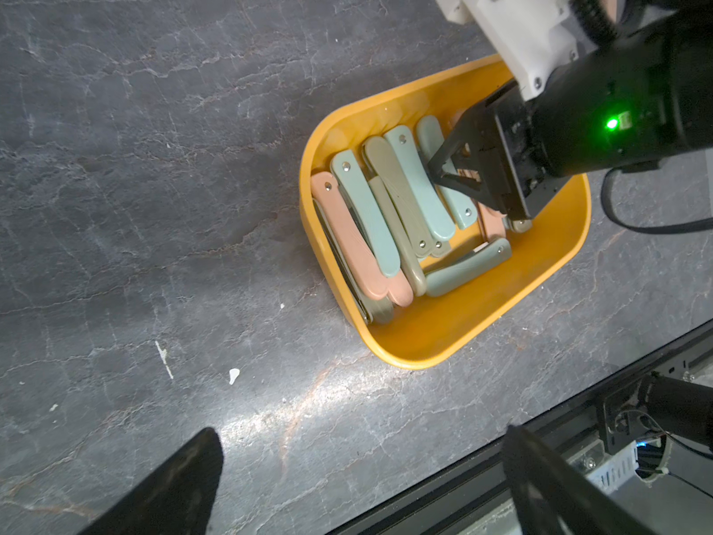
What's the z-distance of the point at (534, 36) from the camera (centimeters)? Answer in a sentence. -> Relative to the camera, the point at (534, 36) sits at a depth of 16 cm.
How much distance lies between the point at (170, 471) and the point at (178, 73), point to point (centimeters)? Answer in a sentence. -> The point at (170, 471) and the point at (178, 73) are 23 cm apart.
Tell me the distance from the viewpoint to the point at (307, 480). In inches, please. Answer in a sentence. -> The camera is separated from the point at (307, 480) by 9 in.
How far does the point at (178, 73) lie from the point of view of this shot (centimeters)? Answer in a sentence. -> The range from the camera to the point at (178, 73) is 21 cm.
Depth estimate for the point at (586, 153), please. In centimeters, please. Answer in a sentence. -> The point at (586, 153) appears at a camera distance of 15 cm.
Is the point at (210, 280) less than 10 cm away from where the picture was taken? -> no
